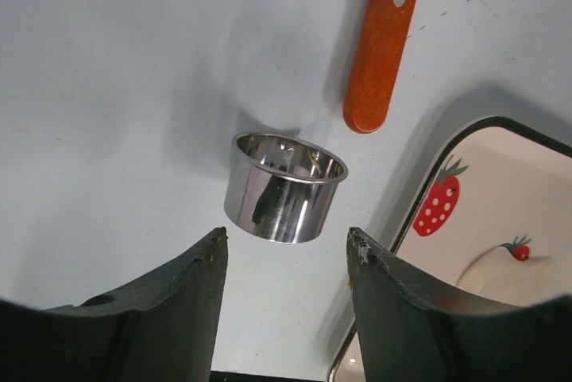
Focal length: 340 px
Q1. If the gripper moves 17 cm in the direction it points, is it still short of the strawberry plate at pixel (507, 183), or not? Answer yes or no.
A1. no

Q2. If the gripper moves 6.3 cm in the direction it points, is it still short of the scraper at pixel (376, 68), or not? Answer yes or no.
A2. yes

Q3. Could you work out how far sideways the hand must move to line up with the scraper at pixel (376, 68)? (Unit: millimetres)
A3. It comes to 48 mm right.

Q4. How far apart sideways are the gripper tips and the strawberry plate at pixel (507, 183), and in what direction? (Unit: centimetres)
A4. Best guess: 17.6 cm right.

